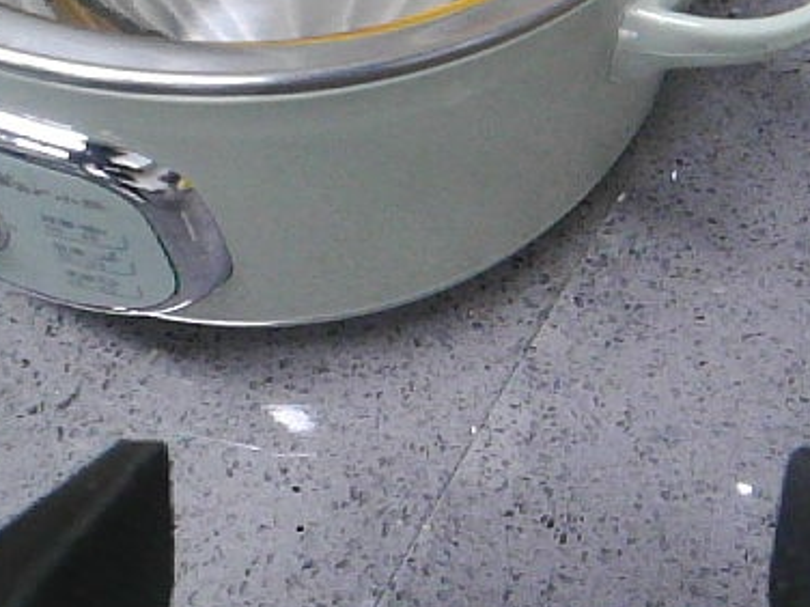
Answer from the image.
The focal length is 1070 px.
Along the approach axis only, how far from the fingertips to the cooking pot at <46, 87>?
9.0 centimeters or so.

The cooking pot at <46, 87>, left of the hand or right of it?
left

